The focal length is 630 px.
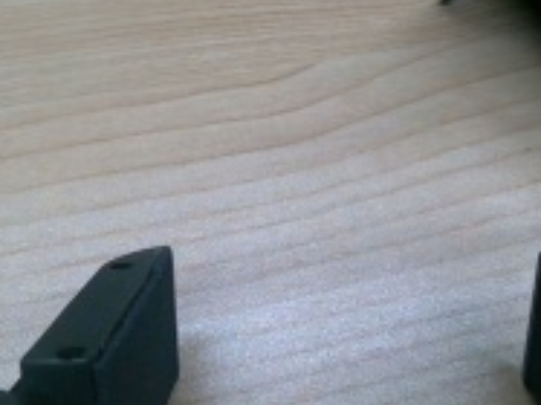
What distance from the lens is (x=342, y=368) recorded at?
0.106m

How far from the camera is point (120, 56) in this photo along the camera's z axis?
150mm

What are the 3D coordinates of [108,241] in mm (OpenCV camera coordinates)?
(-31, 8, 121)

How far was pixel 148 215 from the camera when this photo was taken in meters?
0.124

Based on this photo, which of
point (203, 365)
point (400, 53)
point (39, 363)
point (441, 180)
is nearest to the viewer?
point (39, 363)

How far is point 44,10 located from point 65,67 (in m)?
0.022

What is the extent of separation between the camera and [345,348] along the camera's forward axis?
0.108 meters

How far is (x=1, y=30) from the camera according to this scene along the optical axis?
155 mm

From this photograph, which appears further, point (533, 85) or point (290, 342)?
point (533, 85)

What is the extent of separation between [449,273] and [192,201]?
5.2cm

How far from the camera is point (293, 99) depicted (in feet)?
0.463

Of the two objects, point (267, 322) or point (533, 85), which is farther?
point (533, 85)

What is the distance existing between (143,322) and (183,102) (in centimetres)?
7.4

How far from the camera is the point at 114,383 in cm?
6.6

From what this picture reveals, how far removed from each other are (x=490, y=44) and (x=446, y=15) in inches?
0.53

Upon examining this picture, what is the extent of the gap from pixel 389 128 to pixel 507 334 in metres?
0.051

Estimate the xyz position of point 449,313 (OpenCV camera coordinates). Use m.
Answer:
(0.033, 0.020, 0.111)

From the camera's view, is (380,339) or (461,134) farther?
(461,134)

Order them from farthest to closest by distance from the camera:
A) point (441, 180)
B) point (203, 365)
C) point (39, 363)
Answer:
point (441, 180)
point (203, 365)
point (39, 363)

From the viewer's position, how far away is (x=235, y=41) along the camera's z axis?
0.152 m

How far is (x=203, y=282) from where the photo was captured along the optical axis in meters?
0.116

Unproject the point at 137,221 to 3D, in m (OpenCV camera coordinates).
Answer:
(-0.026, 0.004, 0.124)
